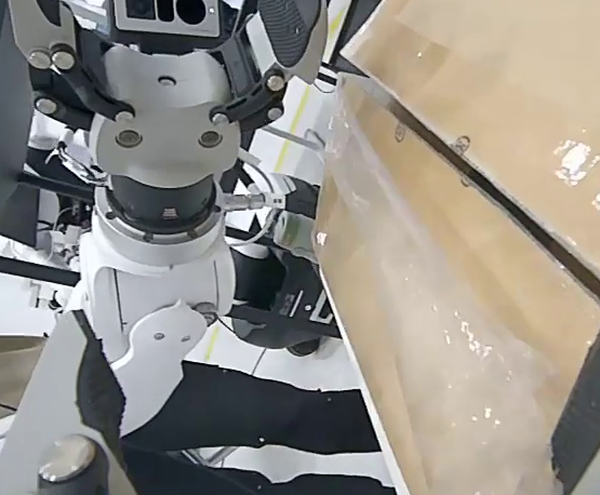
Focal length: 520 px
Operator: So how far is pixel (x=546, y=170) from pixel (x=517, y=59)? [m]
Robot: 0.054 meters
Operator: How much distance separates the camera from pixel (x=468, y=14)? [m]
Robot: 0.221 meters
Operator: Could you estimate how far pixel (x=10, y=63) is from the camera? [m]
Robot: 0.728 meters
